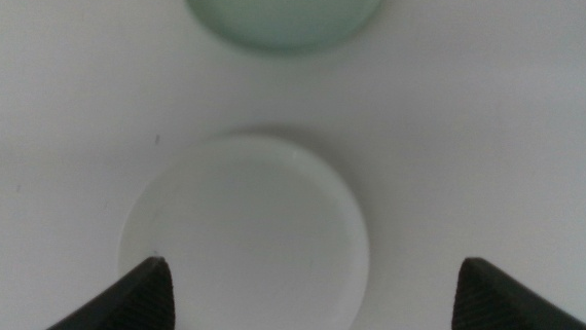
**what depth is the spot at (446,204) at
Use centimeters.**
35 centimeters.

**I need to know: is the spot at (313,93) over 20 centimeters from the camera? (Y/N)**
Y.

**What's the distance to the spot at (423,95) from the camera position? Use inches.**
15 inches.

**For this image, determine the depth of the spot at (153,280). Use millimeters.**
103 millimeters.

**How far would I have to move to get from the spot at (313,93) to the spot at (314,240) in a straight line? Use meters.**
0.12 meters.

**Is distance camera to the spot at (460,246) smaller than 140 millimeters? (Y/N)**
N.

